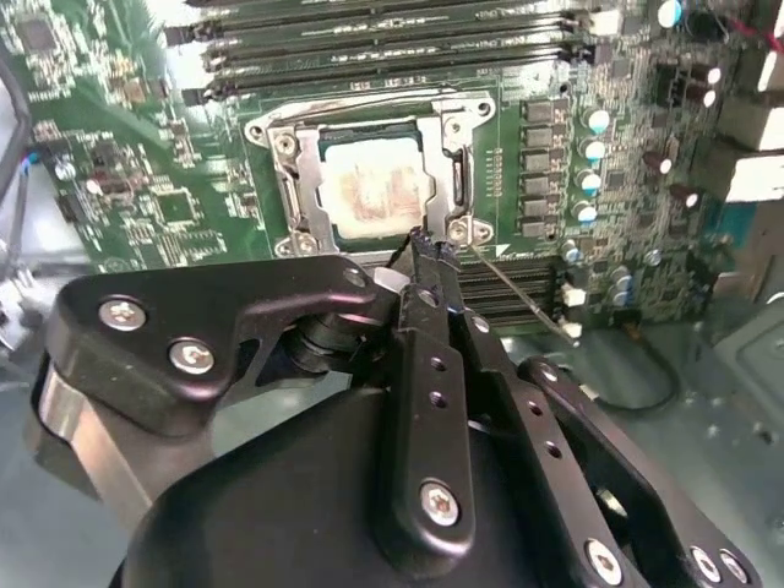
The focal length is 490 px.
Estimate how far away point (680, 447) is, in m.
0.195
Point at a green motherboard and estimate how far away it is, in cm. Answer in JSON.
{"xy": [218, 131], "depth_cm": 20.1}
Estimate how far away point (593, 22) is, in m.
0.165
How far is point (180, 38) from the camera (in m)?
0.182
